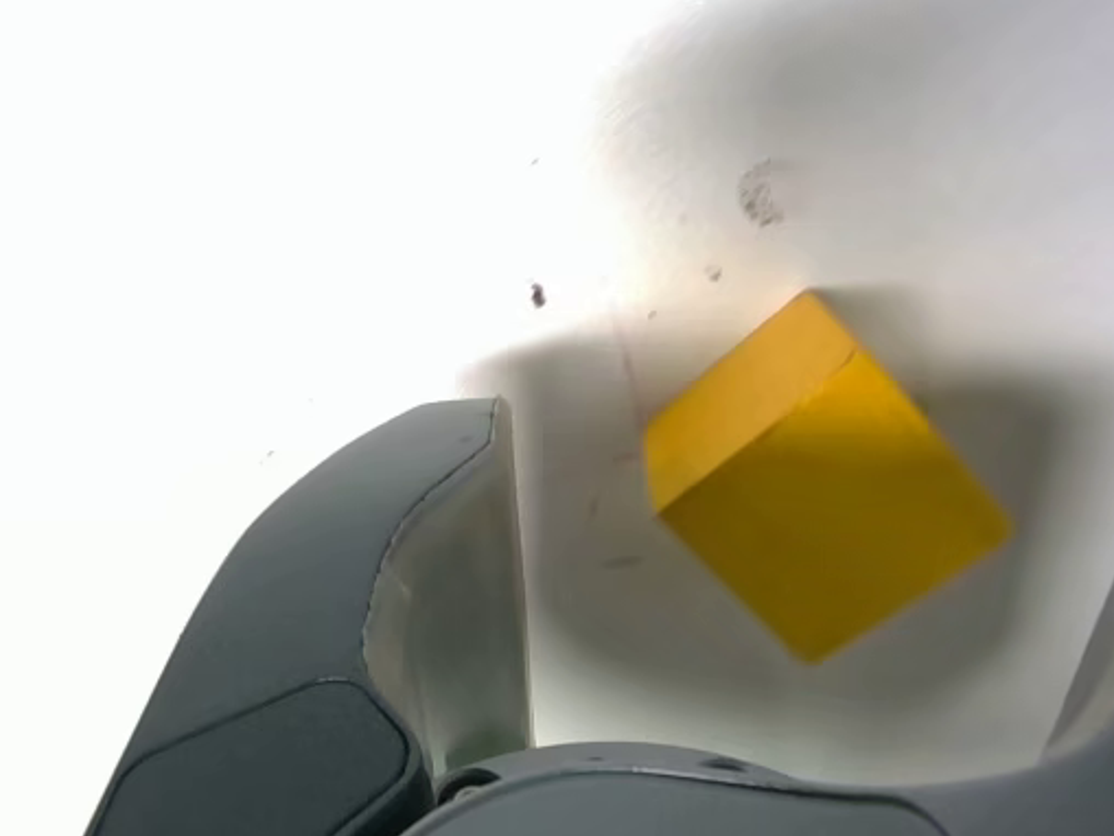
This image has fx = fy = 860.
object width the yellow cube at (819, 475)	0.053 meters
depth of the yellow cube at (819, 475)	0.130 meters
